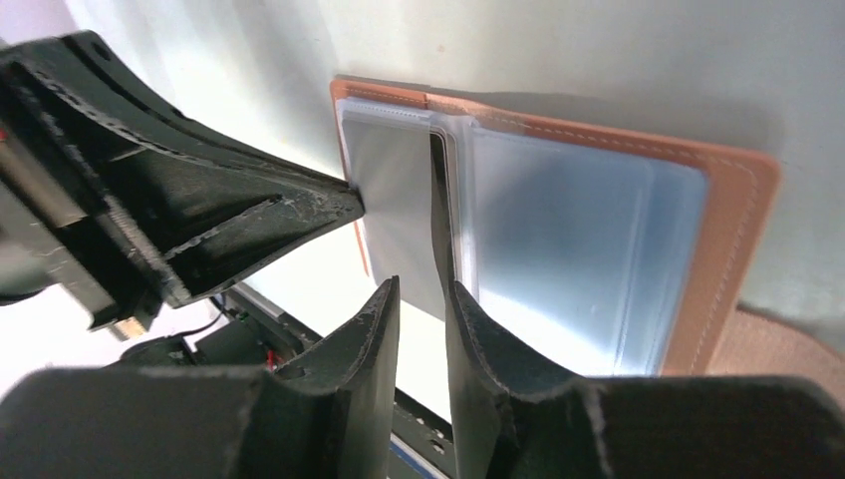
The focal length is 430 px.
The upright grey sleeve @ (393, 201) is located five centimetres from the end effector's fingertips.
